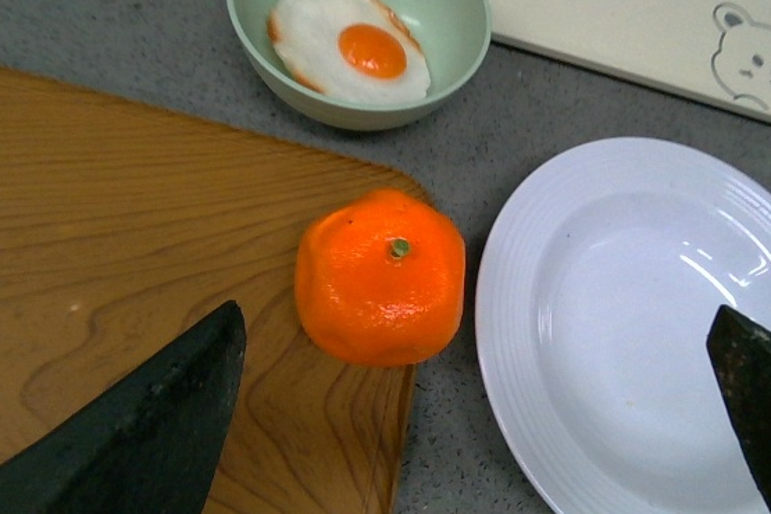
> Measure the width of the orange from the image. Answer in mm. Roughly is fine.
roughly 68 mm
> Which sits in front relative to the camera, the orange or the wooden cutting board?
the orange
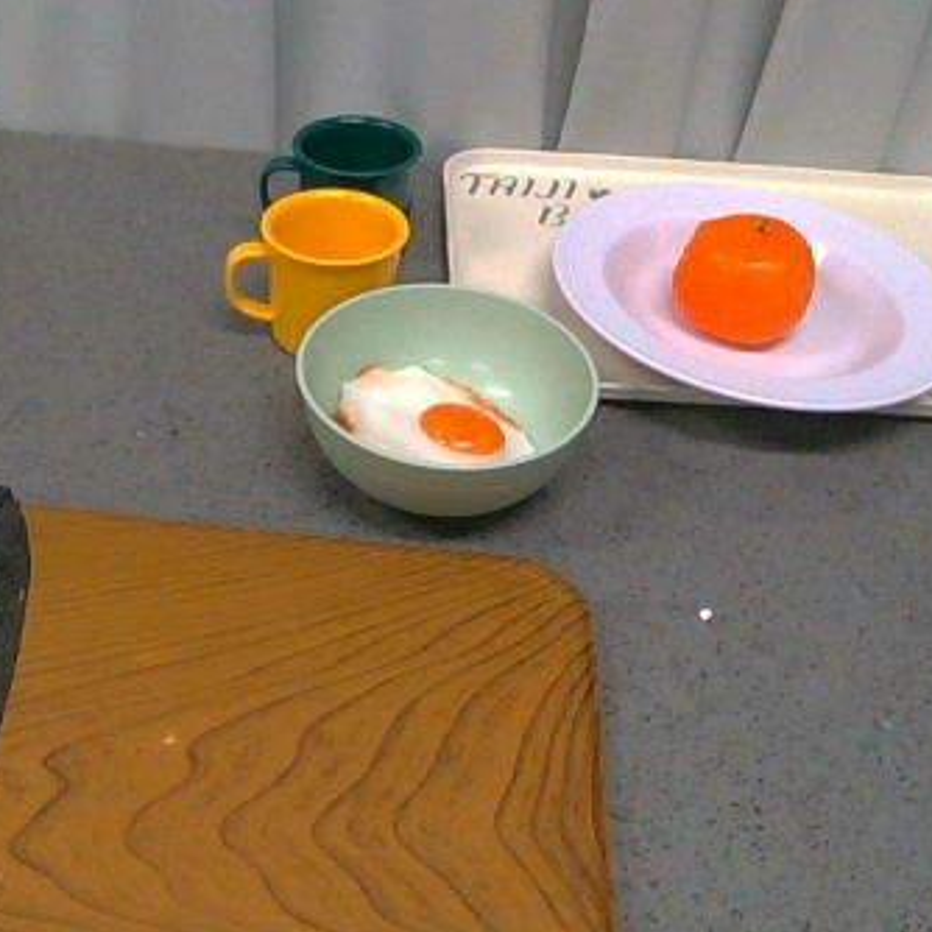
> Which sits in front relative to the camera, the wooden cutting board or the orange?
the wooden cutting board
